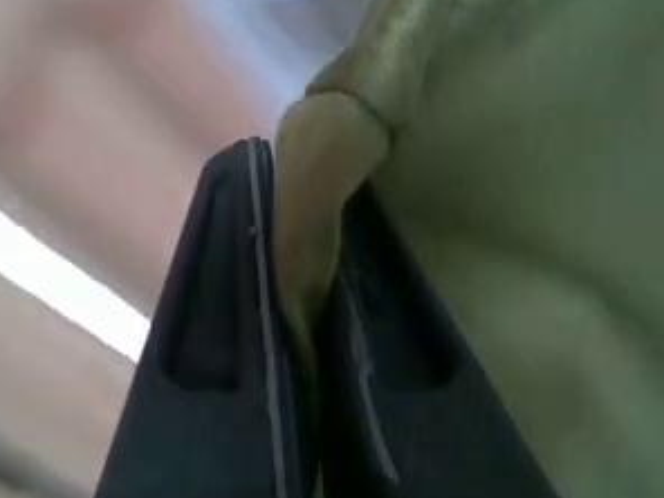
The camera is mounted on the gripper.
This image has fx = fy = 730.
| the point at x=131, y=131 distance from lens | 70cm |
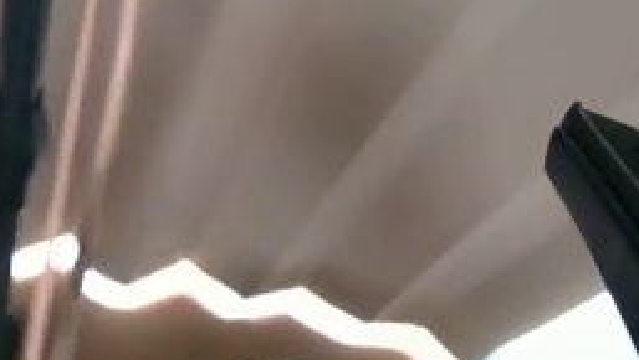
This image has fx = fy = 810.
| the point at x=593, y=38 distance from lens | 71cm |
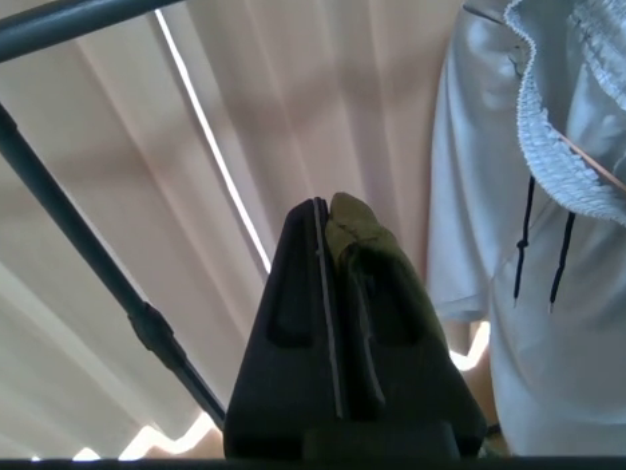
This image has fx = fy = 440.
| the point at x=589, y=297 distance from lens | 39cm |
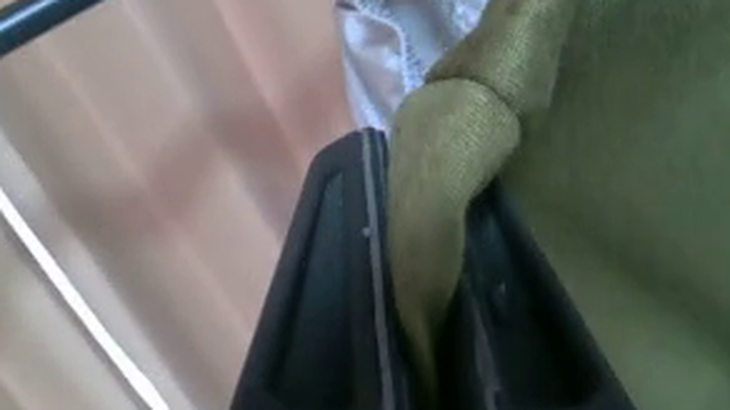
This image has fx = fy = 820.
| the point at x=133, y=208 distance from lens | 71cm |
